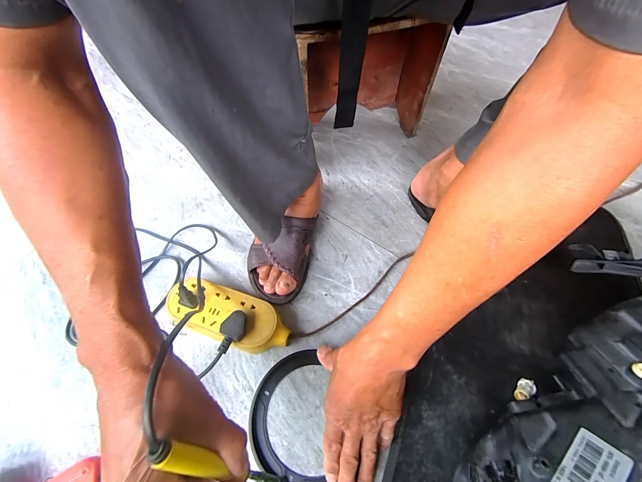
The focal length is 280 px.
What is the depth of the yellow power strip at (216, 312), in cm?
41.0
